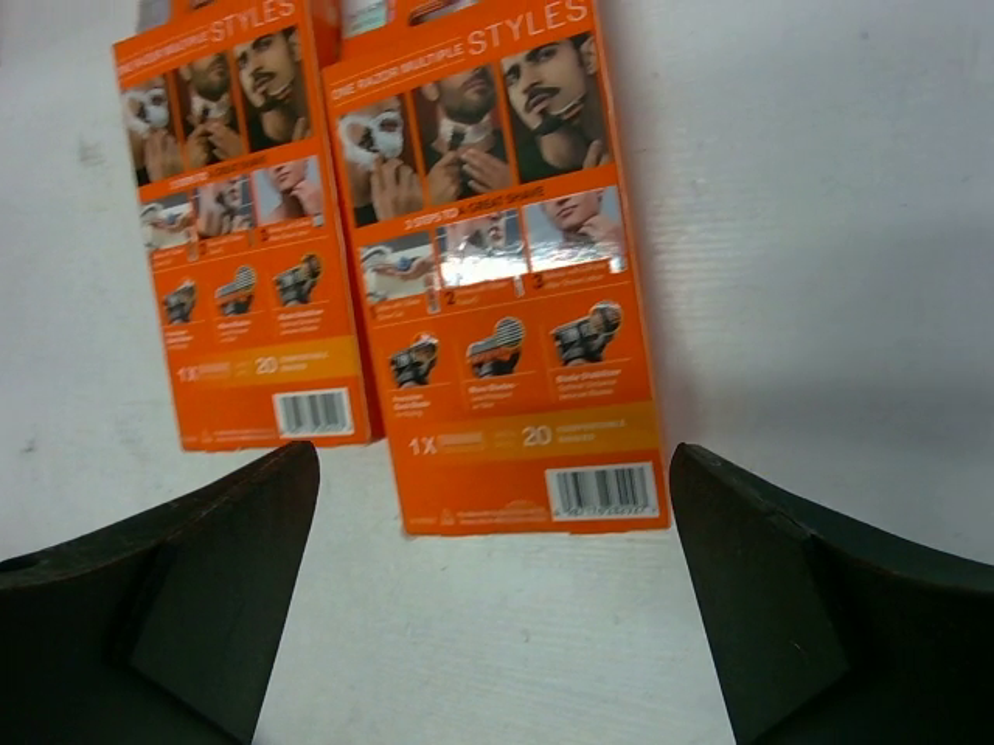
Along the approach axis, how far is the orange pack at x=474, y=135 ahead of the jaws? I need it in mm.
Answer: 102 mm.
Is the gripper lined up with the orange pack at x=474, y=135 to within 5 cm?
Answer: Yes.
